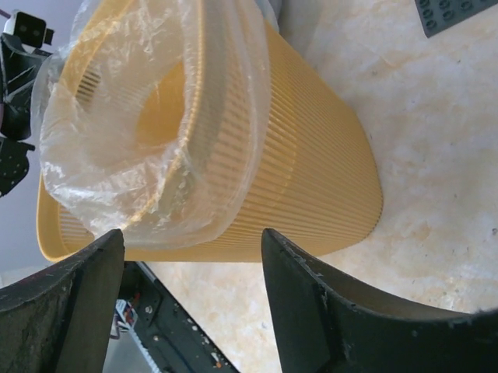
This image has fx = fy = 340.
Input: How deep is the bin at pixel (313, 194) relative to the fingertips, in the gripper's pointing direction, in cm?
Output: About 9.1 cm, forward only.
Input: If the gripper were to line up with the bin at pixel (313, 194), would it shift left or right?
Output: Right, judging by the image.
